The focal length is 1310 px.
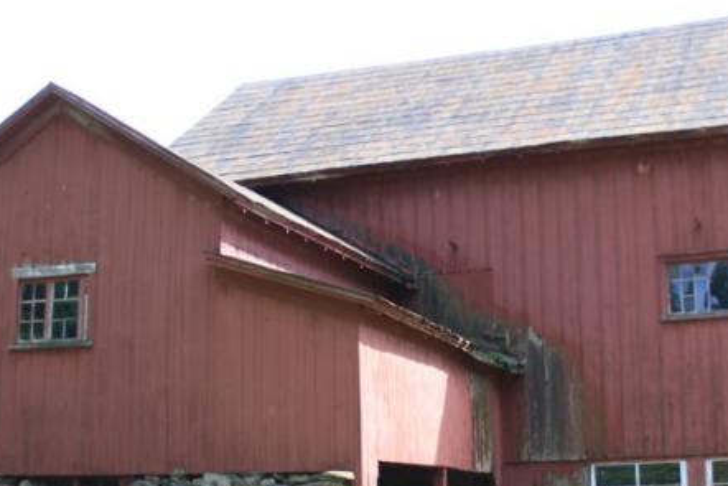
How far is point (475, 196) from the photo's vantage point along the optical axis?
21.6 m

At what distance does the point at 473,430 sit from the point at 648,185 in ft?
15.6

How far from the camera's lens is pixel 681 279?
797 inches

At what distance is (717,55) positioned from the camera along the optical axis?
22458 millimetres

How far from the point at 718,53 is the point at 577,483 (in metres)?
7.85

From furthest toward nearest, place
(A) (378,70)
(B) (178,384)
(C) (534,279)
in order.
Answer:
1. (A) (378,70)
2. (C) (534,279)
3. (B) (178,384)

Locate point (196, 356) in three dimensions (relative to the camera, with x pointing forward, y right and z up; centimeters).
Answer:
(1758, -222, -152)

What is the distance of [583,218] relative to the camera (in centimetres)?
2077

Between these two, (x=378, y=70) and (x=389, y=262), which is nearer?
(x=389, y=262)

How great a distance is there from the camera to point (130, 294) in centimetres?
1831

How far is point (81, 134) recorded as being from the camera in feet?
62.5

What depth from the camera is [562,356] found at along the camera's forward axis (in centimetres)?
2061

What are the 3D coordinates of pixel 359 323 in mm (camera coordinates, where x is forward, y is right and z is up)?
(16409, -48, -1009)

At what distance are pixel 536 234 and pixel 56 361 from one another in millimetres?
7708

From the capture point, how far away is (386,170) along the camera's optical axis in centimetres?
2213

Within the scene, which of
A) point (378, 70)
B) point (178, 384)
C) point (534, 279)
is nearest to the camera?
point (178, 384)

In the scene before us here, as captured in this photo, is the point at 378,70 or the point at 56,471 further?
the point at 378,70

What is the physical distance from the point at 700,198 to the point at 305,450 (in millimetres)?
7737

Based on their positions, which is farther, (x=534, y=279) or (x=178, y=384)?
(x=534, y=279)

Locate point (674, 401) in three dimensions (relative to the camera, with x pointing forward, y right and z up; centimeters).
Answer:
(1982, 474, -241)

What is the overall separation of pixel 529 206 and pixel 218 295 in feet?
19.5

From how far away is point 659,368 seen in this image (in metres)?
20.0

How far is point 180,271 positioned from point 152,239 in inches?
26.4
